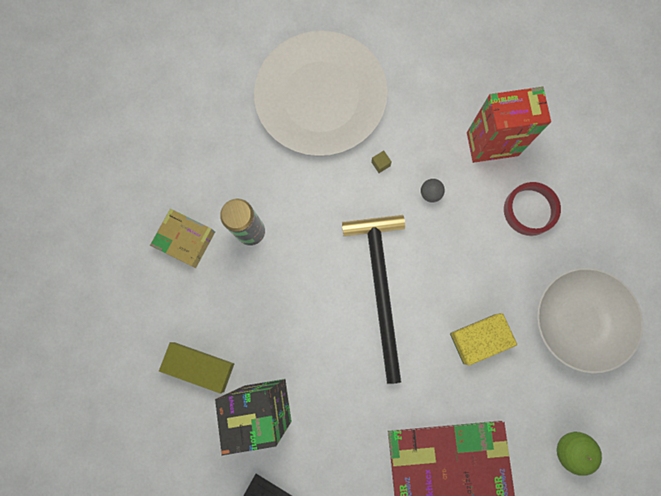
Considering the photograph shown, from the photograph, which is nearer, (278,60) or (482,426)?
(482,426)

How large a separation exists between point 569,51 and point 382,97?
1.224 ft

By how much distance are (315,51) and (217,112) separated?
219mm

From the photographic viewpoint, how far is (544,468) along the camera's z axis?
86.3 centimetres

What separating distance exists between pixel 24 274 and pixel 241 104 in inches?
19.85

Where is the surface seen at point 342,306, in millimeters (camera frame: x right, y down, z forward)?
(21, 103, 917)

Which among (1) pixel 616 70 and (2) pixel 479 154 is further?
(1) pixel 616 70

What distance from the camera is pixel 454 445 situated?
860 mm

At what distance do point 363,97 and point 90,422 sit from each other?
0.757 metres

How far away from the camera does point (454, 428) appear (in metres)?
0.864

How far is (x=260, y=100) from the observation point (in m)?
0.967

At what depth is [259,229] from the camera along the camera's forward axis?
0.879m

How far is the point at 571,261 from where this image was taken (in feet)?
3.021

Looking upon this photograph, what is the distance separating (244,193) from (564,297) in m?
0.599

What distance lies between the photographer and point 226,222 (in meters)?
0.810

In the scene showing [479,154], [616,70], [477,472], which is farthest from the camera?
[616,70]

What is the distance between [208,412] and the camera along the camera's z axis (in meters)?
0.891

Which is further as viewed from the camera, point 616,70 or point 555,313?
point 616,70

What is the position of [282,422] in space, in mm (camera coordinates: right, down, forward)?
(-71, 261, 779)

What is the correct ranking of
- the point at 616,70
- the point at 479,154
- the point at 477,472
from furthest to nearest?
1. the point at 616,70
2. the point at 479,154
3. the point at 477,472

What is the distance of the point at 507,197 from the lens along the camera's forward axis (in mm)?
935

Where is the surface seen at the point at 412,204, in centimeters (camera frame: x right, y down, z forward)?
(15.0, -7.9, 94.6)

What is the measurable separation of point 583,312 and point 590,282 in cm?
5.3
